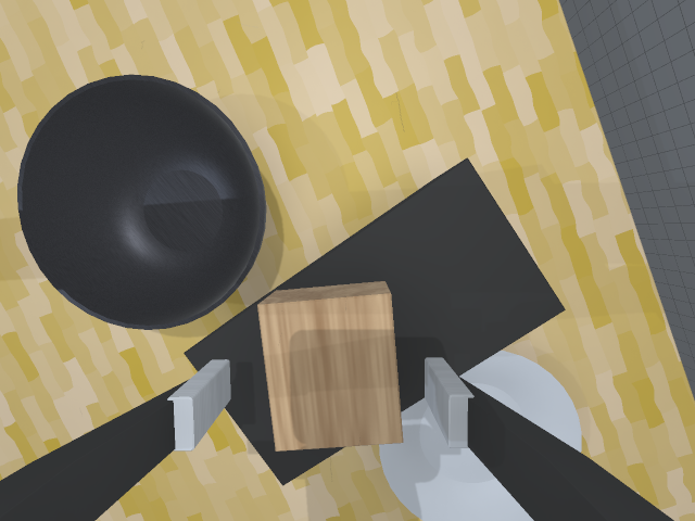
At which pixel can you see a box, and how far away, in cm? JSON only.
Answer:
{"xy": [434, 288], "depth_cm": 17.8}

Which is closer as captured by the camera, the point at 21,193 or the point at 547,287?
the point at 547,287

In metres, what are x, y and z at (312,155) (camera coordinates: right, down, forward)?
(-0.027, -0.081, 0.251)

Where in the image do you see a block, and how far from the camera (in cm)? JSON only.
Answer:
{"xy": [331, 366], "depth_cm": 14.8}

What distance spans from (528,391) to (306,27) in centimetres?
32.4

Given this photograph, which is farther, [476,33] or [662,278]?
[662,278]

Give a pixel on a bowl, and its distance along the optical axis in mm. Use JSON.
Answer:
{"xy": [141, 202], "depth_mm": 255}

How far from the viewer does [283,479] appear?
193mm

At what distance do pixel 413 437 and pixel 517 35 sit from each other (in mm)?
318

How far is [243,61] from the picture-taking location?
0.807 feet

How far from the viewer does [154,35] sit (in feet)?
0.807

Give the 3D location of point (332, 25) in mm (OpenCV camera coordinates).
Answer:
(-11, -174, 241)

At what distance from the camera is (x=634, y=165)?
0.578 m

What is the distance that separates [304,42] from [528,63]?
16.6 centimetres

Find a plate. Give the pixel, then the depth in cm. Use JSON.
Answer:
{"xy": [458, 472], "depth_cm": 27.0}

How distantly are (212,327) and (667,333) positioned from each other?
1.191ft

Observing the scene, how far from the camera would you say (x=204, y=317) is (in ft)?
0.877

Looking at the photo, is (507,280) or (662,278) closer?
(507,280)

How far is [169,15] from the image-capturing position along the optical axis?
244 millimetres

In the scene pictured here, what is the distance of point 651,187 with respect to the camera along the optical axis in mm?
564

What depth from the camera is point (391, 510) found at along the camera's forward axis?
279mm
